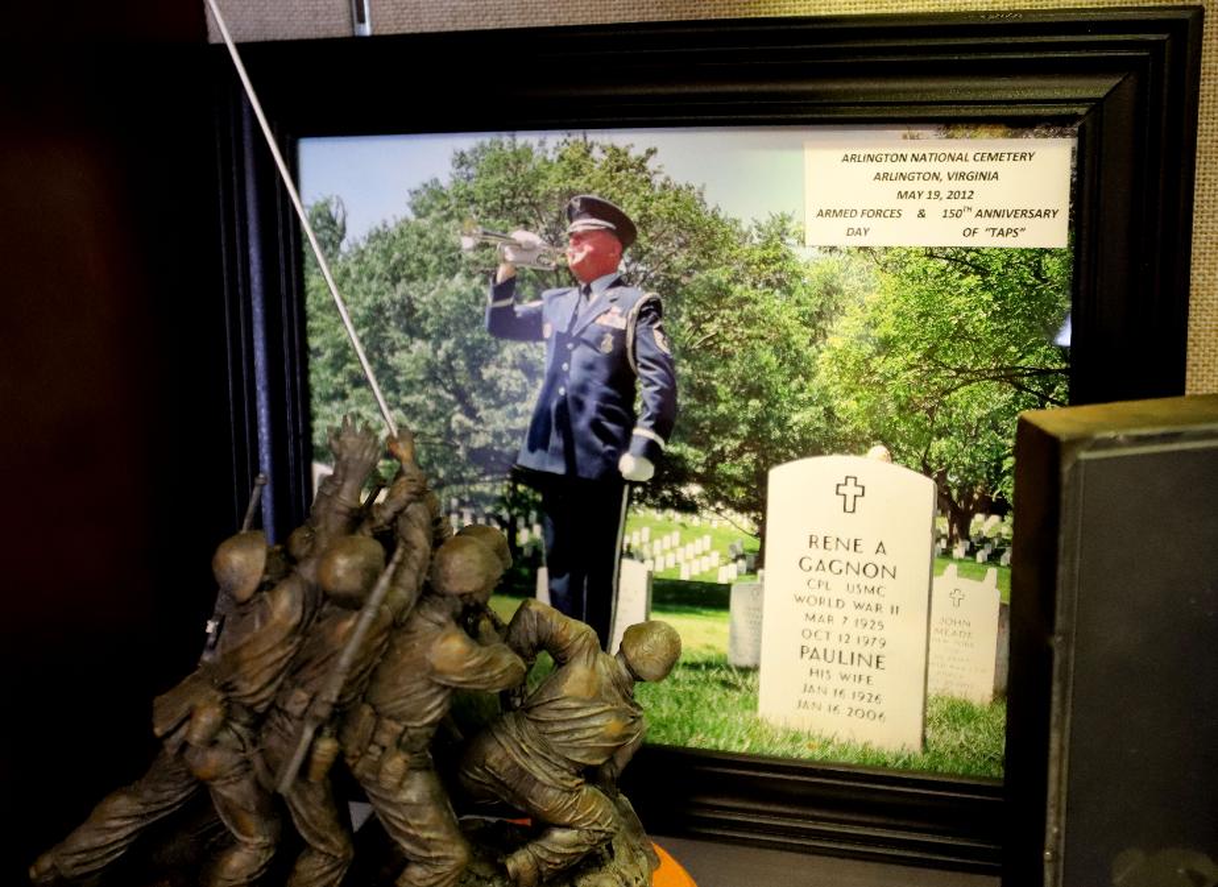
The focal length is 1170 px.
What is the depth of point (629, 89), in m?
0.359
